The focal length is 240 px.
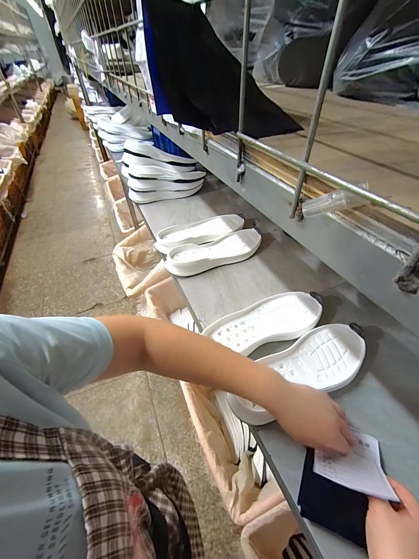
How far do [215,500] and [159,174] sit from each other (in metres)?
1.342

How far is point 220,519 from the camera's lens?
987 millimetres

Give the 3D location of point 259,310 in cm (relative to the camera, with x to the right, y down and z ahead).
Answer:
(11.0, 6.8, 53.3)

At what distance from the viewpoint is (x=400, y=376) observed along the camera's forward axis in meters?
0.447

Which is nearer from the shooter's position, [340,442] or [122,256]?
[340,442]

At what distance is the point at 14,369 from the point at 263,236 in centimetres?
68.5

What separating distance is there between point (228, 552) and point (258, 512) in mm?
529

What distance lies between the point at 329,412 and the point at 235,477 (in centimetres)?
62.1

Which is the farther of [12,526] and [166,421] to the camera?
[166,421]

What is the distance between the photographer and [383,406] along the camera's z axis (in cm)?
40.4

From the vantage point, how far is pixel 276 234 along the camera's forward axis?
30.85 inches

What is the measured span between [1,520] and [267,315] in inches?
18.16

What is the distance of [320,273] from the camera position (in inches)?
25.81

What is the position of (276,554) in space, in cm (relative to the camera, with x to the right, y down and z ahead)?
(19.2, 78.3, 69.2)

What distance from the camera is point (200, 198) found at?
3.204 ft

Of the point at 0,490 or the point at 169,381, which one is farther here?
the point at 169,381

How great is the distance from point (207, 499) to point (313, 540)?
0.957 m

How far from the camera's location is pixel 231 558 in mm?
906

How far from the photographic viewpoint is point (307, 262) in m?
0.690

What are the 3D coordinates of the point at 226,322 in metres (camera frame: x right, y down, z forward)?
(0.036, 0.088, 0.499)

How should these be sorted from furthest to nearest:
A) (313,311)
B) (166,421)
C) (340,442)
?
1. (166,421)
2. (313,311)
3. (340,442)

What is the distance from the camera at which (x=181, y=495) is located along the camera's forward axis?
22.47 inches

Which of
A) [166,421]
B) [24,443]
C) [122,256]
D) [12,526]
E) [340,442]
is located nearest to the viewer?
[12,526]
